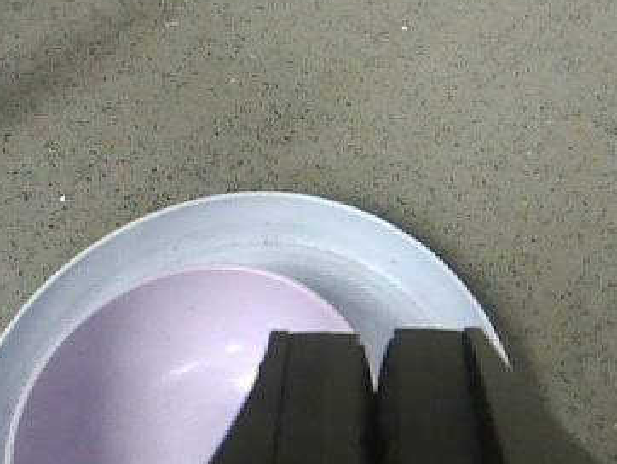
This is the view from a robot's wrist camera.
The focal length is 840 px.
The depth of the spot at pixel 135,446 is 0.360 m.
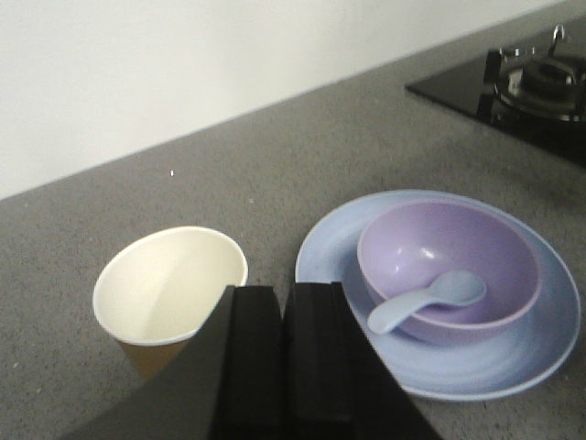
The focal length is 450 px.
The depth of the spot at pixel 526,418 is 0.312 m.
